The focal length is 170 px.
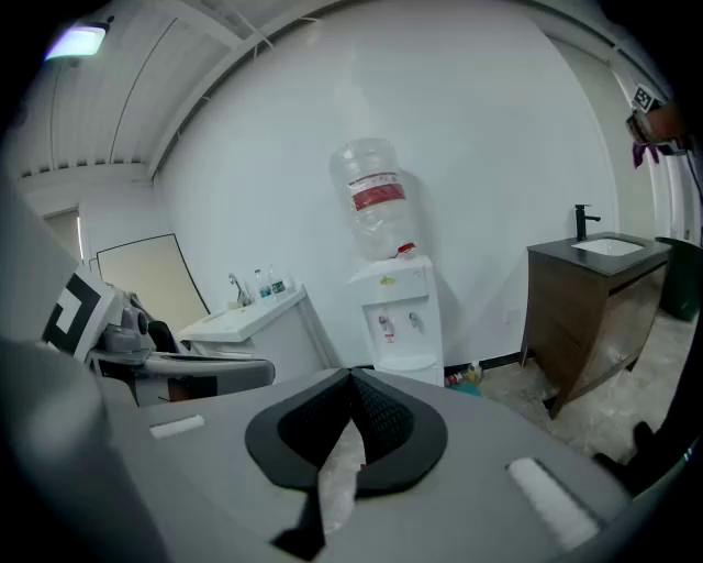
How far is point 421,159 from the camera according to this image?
587 mm

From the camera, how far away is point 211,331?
0.633 meters

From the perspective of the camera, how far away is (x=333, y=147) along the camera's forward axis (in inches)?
25.75

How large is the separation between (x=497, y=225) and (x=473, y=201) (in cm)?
15.5

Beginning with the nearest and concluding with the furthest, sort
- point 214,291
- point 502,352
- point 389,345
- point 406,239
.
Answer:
point 406,239 → point 389,345 → point 502,352 → point 214,291

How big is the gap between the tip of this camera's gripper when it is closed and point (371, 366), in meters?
0.989

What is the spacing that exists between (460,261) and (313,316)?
84.6cm

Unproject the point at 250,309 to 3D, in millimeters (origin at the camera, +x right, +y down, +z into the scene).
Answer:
(-570, 149, 838)

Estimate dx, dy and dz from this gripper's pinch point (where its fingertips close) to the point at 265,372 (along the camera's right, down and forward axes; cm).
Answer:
(-6.6, 2.1, 1.3)

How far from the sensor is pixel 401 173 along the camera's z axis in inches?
24.69

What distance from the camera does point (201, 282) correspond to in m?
1.236

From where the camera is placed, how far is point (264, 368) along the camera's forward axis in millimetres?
119

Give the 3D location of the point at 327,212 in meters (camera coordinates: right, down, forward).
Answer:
(-0.122, -0.340, 0.765)

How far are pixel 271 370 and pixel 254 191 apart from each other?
1.060 metres

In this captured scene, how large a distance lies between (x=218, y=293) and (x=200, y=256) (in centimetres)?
36.0

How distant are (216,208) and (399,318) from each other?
136.8cm

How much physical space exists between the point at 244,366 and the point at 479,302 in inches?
36.88

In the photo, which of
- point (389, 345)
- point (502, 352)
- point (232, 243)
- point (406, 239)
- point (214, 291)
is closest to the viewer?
point (406, 239)

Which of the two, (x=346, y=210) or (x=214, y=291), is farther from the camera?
(x=214, y=291)

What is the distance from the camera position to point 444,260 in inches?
27.52

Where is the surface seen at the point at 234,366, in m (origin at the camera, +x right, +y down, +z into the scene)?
(-0.084, 0.060, 0.096)

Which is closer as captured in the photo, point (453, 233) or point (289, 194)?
point (453, 233)

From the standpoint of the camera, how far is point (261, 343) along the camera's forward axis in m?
0.635

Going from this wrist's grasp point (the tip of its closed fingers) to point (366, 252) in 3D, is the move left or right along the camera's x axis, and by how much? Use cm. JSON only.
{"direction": "right", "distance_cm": 5.4}

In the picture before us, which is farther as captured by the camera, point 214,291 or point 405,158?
point 214,291

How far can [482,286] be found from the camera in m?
0.683

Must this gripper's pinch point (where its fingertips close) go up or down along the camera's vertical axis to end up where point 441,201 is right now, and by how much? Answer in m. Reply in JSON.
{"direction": "up", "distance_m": 0.402}
